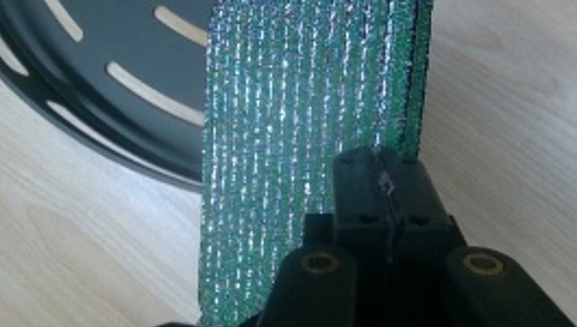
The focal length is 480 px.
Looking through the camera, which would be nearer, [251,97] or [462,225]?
[251,97]

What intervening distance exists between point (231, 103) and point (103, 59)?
0.130m

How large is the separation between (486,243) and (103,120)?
0.211m

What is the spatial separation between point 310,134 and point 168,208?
0.142 m

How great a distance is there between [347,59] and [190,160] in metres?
0.148

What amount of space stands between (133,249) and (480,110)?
196 millimetres

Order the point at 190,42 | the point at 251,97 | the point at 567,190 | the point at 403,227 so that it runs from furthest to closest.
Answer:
1. the point at 190,42
2. the point at 567,190
3. the point at 251,97
4. the point at 403,227

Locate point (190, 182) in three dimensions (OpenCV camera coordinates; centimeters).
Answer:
(-5.1, 1.0, 25.3)

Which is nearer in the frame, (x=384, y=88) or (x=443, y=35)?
(x=384, y=88)

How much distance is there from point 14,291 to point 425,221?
27.2 centimetres

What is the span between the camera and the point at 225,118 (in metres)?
0.171

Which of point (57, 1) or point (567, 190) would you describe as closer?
point (567, 190)

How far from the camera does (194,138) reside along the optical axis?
10.05 inches

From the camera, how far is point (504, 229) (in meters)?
0.227

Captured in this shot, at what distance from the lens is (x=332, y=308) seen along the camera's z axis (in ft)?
0.205

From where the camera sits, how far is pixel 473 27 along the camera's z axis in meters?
0.230

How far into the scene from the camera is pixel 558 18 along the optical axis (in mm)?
222

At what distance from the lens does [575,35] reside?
220 mm

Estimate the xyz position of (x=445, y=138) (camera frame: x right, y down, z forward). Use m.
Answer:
(0.079, -0.013, 0.232)

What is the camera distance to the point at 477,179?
9.02 inches

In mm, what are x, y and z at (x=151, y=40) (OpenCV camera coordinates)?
(-73, -66, 260)

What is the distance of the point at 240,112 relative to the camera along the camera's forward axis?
0.166 m

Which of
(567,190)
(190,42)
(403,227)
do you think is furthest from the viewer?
(190,42)
